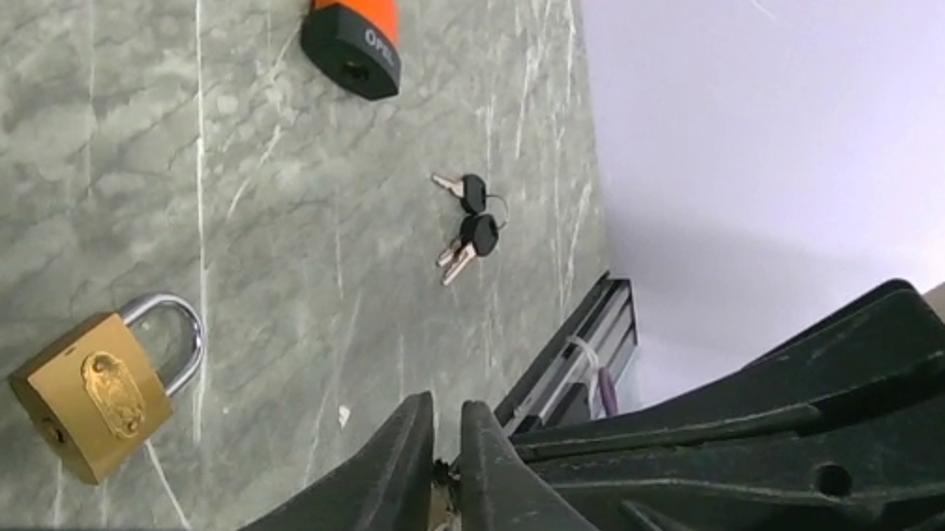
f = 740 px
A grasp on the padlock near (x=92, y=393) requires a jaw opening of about 37 mm.
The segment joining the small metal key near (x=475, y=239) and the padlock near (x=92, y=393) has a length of 246 mm.
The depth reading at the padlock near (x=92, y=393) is 193 mm.
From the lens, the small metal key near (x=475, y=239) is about 408 mm away.
